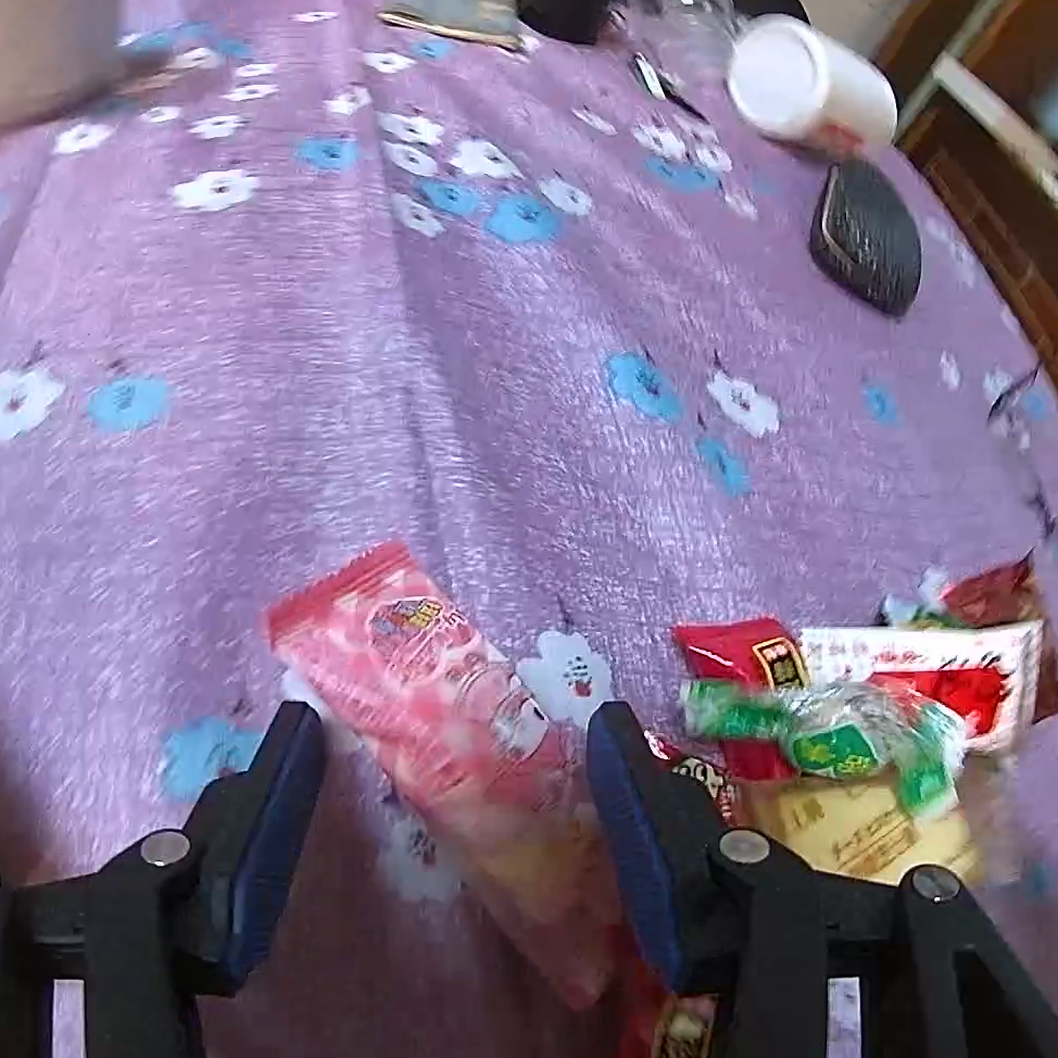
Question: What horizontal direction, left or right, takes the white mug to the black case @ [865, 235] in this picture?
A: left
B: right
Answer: B

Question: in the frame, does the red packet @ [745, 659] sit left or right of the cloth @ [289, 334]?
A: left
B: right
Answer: B

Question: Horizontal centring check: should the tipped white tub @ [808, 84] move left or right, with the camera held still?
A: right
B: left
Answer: B

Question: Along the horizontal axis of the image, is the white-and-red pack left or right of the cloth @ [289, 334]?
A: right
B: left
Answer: A

